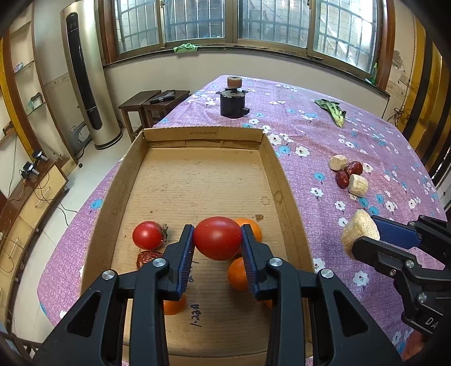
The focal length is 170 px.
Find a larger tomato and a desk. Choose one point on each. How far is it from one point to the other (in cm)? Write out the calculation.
Larger tomato: at (218, 238), depth ~ 10.2 cm
Desk: at (324, 135), depth ~ 33.6 cm
Difference across the image ~ 28.9 cm
Depth difference = 33.6 - 10.2 = 23.4 cm
Straight-line distance = sqrt(difference across the image**2 + depth difference**2) = sqrt(28.9**2 + 23.4**2) = 37.2 cm
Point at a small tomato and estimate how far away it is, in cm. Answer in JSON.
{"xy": [148, 235], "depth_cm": 15.1}
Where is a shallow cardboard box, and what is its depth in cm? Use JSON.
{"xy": [203, 180], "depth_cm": 23.7}
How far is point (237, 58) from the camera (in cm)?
106.5
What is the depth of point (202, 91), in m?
0.495
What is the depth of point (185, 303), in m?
0.123
